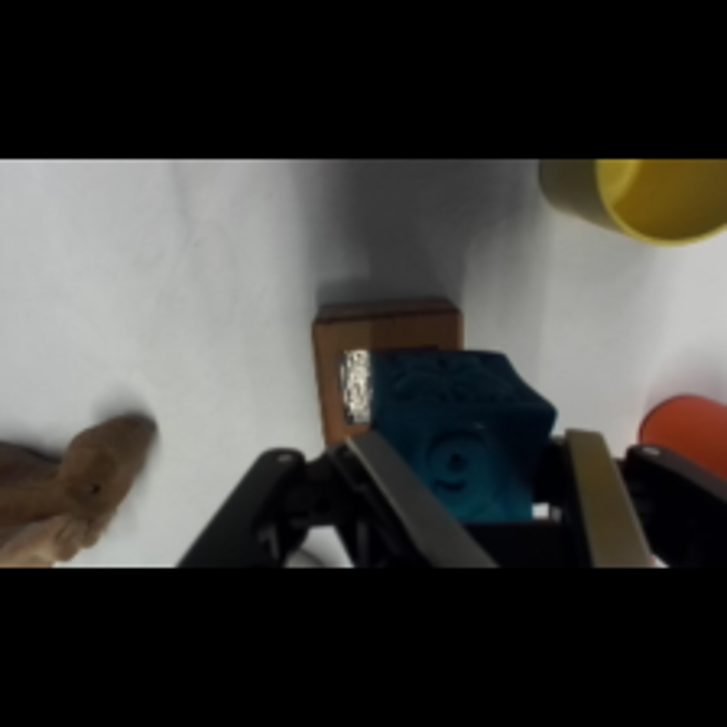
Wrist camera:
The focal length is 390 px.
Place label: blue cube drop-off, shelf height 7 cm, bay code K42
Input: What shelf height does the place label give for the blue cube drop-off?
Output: The label gives a shelf height of 7 cm.
Input: what is distance of the blue cube at pixel <455, 430> to the camera
Output: 11.9cm from the camera.
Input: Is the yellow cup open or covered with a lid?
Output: The yellow cup is open, with no lid on it.
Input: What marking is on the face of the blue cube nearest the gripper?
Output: It has a raised, curved mark that looks like the number 9.
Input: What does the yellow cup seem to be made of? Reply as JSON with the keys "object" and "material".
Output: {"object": "yellow cup", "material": "plastic"}
